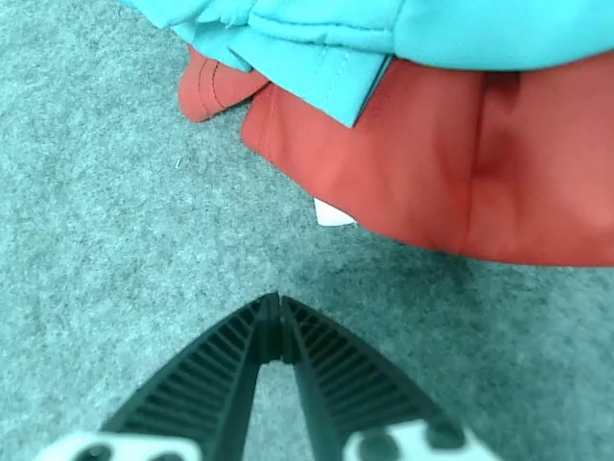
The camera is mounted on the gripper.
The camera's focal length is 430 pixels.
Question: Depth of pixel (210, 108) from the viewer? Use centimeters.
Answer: 17.5 cm

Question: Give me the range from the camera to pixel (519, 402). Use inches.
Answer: 5.4 in

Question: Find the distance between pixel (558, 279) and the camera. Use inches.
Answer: 5.7 in

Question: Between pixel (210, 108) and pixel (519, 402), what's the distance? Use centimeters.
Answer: 15.3 cm

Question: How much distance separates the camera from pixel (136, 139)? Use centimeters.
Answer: 19.1 cm

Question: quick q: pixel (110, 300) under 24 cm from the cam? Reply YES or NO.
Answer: YES

